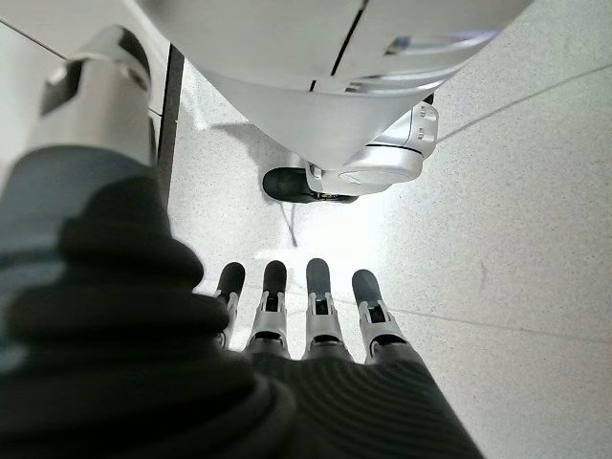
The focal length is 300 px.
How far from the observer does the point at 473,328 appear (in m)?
0.616

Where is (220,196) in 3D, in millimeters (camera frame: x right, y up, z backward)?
(-121, 33, -554)

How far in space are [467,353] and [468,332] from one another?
0.040 meters

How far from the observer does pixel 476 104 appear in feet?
2.052

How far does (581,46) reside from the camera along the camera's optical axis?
618mm

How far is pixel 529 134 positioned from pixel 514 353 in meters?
0.436

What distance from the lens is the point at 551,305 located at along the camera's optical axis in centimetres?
60.7

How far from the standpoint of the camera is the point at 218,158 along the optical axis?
562 millimetres

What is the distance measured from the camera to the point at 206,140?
0.569 metres

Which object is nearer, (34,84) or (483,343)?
(34,84)

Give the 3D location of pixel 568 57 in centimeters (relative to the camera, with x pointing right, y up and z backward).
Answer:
(56.9, 31.6, -61.8)

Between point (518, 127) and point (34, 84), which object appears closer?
point (34, 84)

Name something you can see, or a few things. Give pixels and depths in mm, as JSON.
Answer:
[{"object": "speckled pale floor", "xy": [516, 192], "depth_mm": 612}]

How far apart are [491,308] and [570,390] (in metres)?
0.212

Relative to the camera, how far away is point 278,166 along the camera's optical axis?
0.557 metres

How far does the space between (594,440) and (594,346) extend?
7.18 inches

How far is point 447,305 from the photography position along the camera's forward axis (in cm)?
61.8
